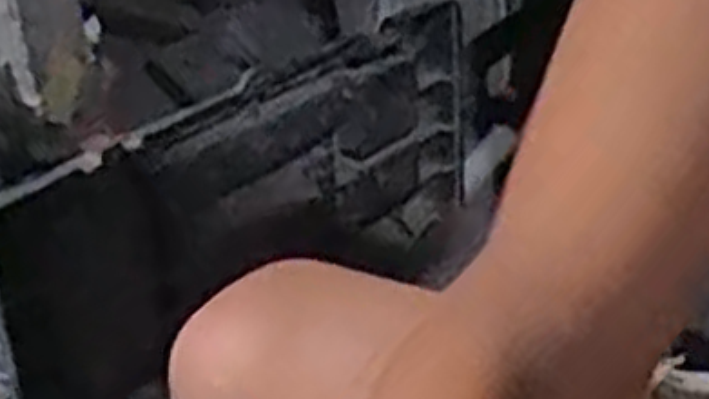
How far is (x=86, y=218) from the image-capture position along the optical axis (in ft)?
2.325

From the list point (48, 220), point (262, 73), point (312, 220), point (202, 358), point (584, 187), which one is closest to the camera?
point (584, 187)

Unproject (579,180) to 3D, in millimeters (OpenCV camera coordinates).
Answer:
(63, -5, 342)

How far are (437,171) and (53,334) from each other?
353 mm

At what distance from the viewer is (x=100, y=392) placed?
0.772m

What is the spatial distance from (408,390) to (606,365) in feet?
0.215

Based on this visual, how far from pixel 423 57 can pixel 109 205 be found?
0.297 m

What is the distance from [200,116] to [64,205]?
111 mm

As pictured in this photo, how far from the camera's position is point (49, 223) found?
683 mm

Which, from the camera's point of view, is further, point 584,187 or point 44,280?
point 44,280

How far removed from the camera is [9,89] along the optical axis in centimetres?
70.6

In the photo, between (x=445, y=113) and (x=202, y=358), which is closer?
(x=202, y=358)

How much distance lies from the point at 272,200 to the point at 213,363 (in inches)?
13.89

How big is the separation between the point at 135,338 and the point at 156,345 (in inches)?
0.84

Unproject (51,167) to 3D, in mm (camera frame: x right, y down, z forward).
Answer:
(-172, -18, 694)

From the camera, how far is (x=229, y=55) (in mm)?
1387

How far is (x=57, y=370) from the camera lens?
737mm

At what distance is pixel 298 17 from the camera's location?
1558 millimetres

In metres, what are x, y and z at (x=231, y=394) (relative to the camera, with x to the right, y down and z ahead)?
(-0.049, 0.077, 0.485)

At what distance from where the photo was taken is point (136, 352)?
78.7 centimetres

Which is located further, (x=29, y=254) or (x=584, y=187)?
(x=29, y=254)

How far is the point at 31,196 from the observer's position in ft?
2.190

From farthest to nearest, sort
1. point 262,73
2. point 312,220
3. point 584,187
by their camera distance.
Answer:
point 312,220 > point 262,73 > point 584,187
